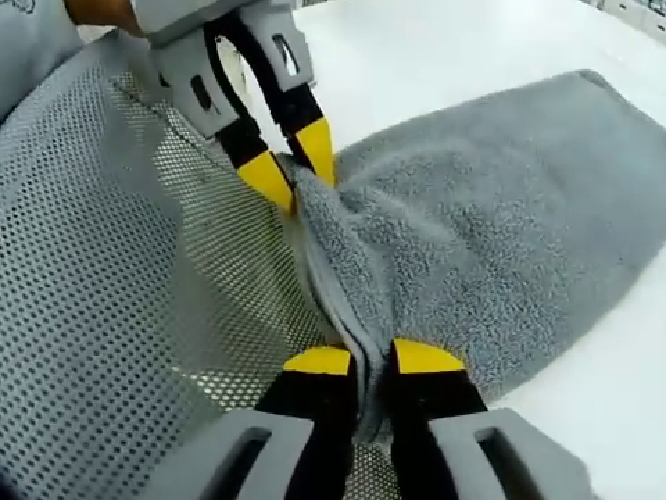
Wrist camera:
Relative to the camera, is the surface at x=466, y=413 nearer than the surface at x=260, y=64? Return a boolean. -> True
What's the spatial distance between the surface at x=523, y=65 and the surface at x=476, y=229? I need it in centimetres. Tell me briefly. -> About 25.6 centimeters apart.
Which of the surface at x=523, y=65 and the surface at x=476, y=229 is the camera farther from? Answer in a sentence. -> I'd go with the surface at x=523, y=65.
